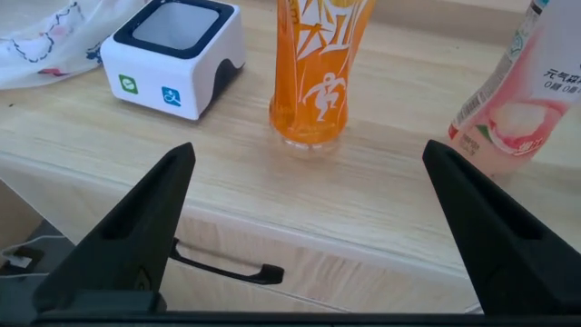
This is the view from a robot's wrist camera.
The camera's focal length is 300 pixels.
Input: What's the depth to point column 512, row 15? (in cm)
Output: 47.7 cm
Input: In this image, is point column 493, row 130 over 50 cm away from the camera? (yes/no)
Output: no
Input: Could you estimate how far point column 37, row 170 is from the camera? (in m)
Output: 0.252 m
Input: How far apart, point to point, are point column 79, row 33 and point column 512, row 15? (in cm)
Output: 61.8 cm
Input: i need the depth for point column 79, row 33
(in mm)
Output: 305 mm
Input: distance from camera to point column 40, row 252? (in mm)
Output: 1190 mm
